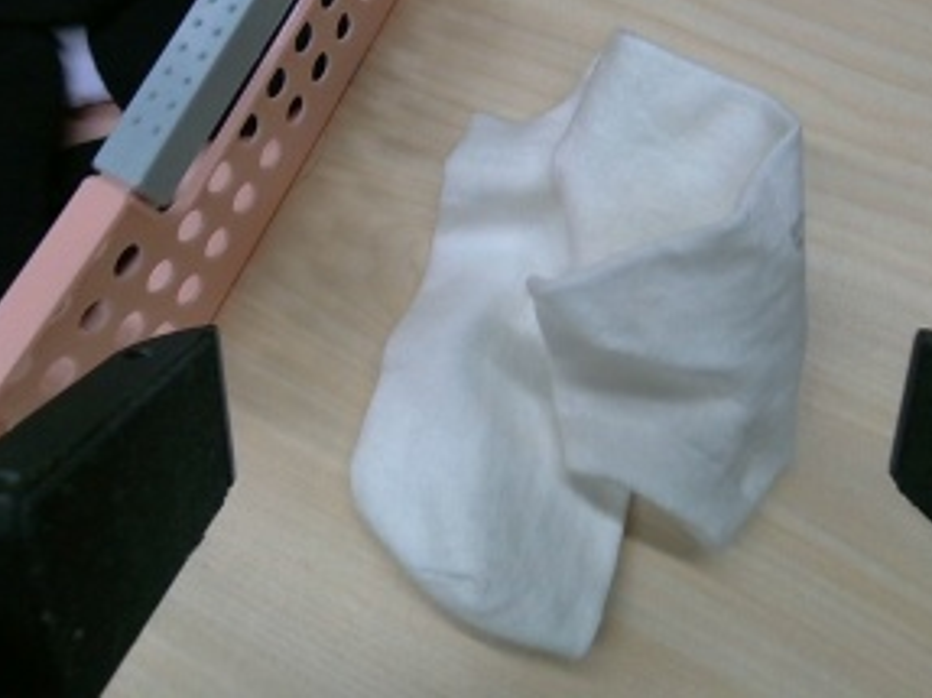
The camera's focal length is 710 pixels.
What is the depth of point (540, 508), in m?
0.196
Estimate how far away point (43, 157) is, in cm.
21.0
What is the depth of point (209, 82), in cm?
14.2
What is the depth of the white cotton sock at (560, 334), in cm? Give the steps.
Actual size ≈ 10.9 cm
Opposite edges: (420, 289), (793, 411)
Apparent size = √((793 - 420)² + (411 - 289)²) = 392 px
Depth = focal length · actual size / apparent size = 710 · 10.9 / 392 = 19.7 cm
